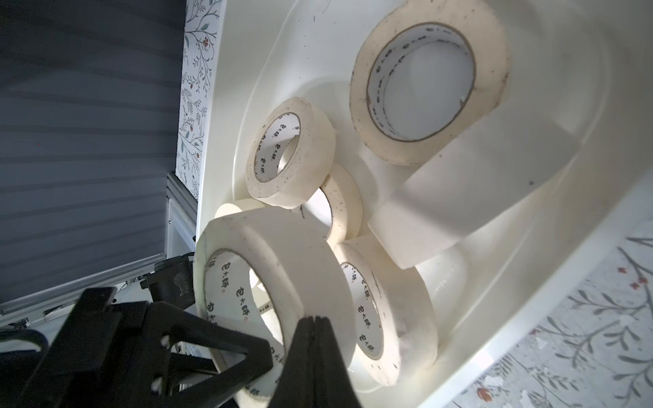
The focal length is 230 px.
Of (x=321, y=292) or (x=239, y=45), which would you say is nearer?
(x=321, y=292)

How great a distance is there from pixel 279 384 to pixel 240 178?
314 millimetres

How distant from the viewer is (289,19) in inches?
11.36

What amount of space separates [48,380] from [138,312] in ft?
0.12

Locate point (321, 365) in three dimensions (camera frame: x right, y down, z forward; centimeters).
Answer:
(0.2, 4.6, 6.8)

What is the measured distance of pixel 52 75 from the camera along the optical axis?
389mm

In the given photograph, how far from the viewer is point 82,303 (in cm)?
11.7

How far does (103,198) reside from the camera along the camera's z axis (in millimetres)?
525

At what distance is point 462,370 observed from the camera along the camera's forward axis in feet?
0.46

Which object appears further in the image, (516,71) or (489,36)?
(516,71)

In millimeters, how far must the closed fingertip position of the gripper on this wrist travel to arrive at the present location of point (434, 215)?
74

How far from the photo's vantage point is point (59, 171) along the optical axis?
45.0 cm

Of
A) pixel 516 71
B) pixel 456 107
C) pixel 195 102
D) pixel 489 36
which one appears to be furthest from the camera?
pixel 195 102

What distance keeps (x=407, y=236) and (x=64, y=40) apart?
0.60 metres

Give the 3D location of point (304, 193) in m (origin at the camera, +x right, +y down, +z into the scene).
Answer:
(-0.012, -0.006, 0.240)

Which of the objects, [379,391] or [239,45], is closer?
[379,391]

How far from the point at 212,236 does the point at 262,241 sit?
0.04 m

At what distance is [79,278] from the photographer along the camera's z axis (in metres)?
0.58

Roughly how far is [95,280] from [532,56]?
0.90m

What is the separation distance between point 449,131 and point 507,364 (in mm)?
201

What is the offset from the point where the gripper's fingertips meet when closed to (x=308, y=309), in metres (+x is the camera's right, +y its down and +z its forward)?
(-0.004, -0.008, -0.001)

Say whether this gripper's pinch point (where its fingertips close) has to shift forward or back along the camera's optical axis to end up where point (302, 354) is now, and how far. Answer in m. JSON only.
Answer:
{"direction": "back", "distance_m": 0.024}

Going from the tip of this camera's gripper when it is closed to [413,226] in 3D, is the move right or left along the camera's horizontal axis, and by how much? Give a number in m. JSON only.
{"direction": "right", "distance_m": 0.050}

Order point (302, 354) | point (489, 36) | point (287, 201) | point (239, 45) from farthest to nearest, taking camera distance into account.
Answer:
point (239, 45)
point (287, 201)
point (489, 36)
point (302, 354)

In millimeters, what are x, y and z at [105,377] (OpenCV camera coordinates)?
(-97, 76, 105)

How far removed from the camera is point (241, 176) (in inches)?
13.68

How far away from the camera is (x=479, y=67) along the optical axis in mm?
155
